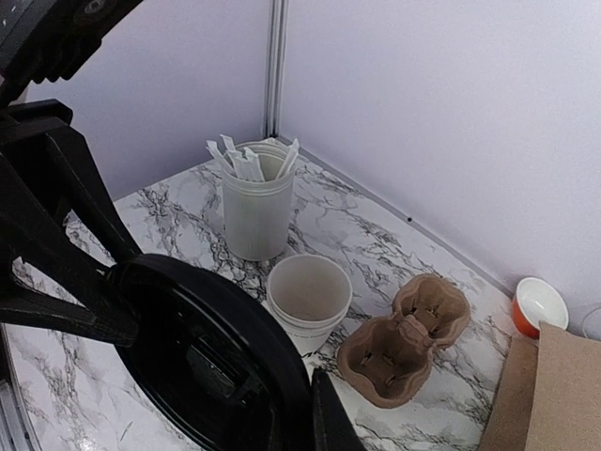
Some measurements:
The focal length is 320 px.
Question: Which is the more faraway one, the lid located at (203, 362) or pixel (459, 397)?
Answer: pixel (459, 397)

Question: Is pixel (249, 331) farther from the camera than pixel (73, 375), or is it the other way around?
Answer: pixel (73, 375)

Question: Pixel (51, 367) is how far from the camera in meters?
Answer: 0.329

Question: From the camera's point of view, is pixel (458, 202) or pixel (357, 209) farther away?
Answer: pixel (357, 209)

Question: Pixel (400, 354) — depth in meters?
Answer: 0.376

